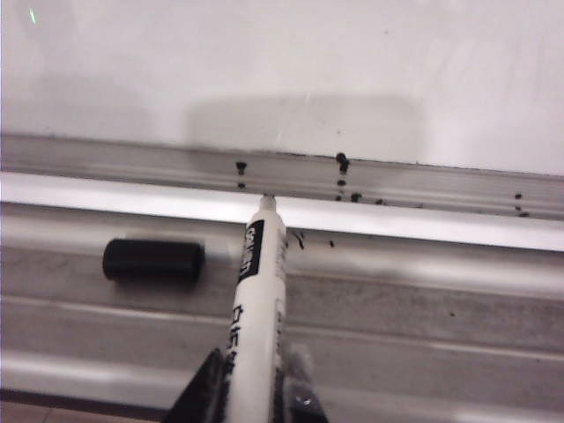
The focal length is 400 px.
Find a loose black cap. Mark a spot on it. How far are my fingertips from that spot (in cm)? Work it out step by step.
Where the fingertips would meet: at (249, 366), depth ≈ 9.6 cm
Loose black cap: at (154, 261), depth ≈ 14.3 cm
Forward = object depth − fingertip depth = 14.3 − 9.6 = 4.7 cm
Right of the fingertips ≈ -3.8 cm
Down from the fingertips ≈ -1.9 cm
Total distance = √(forward² + right² + down²) = √(4.7² + (-3.8)² + (-1.9)²) = 6.3 cm
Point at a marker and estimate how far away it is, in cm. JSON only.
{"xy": [254, 318], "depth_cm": 10.4}
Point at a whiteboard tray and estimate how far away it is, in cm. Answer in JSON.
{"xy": [441, 292], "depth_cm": 14.4}
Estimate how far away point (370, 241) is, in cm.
15.2
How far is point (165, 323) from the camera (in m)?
0.130
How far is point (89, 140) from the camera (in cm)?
15.0
